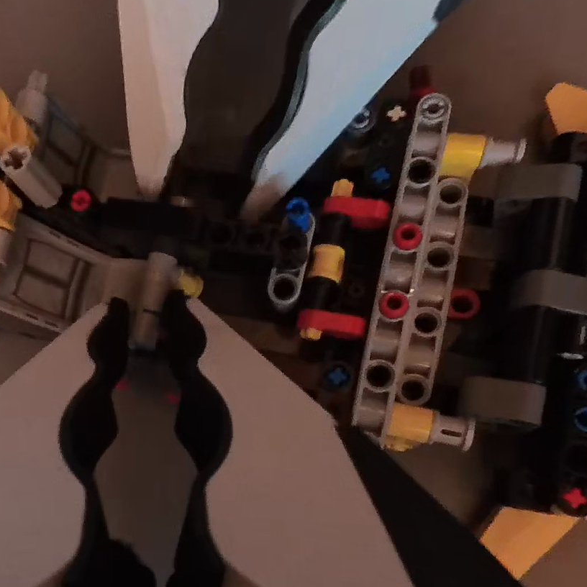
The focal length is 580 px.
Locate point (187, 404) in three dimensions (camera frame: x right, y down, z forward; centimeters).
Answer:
(-2.0, 2.0, 10.2)

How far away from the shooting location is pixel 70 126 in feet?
0.475

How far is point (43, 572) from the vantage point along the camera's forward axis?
0.202ft

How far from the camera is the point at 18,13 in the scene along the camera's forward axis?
0.655 feet

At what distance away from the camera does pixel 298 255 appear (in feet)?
0.446

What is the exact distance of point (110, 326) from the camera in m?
0.118

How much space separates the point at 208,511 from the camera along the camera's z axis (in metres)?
0.076

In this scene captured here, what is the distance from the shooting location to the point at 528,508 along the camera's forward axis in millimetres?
132

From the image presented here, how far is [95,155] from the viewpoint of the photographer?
0.156 meters

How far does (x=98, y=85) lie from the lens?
0.620 ft
